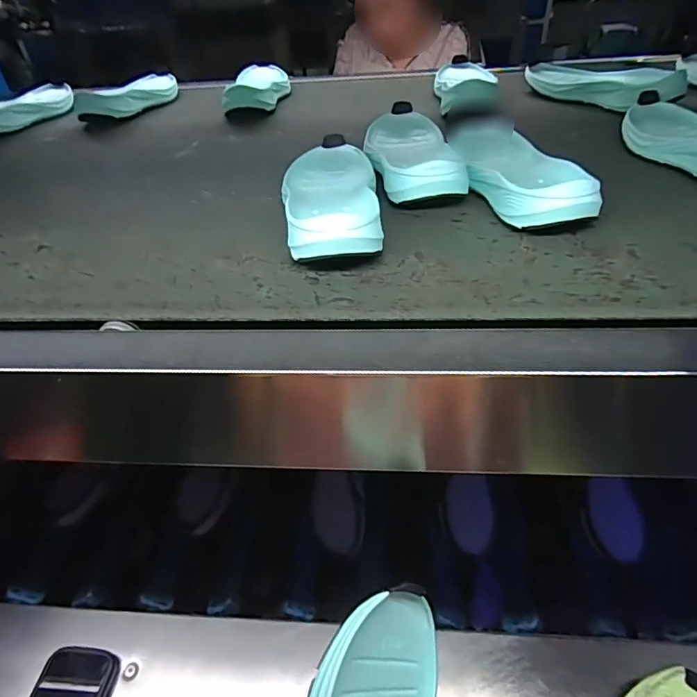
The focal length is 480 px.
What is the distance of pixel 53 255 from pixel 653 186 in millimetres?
560

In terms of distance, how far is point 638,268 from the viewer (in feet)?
1.17

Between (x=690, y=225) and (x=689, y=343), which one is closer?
(x=689, y=343)

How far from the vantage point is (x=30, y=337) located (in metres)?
0.32

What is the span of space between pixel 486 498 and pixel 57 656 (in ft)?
1.85

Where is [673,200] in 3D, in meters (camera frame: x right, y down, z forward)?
(0.293, -0.134, 0.436)

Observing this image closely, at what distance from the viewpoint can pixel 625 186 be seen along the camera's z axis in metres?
0.47

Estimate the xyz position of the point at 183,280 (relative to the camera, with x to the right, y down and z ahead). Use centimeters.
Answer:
(-12.9, -5.3, 38.0)

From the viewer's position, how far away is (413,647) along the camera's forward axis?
0.34 meters

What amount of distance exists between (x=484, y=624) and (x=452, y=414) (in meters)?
0.33

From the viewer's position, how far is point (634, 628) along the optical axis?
623mm

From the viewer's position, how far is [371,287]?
0.36m

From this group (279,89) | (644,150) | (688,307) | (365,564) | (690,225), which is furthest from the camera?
(279,89)

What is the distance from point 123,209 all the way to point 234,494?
412 millimetres

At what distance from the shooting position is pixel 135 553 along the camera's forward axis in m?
0.68

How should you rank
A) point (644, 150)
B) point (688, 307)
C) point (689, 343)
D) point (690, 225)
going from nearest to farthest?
point (689, 343) → point (688, 307) → point (690, 225) → point (644, 150)

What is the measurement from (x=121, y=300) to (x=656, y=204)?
46.0 centimetres

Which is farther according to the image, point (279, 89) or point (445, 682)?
point (279, 89)

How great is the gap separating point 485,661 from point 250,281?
1.597 feet

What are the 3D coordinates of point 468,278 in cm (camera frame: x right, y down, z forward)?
(8.9, -5.1, 35.7)

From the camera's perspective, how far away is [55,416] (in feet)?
2.20

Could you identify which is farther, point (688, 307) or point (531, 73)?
point (531, 73)

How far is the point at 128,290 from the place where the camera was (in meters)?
0.37
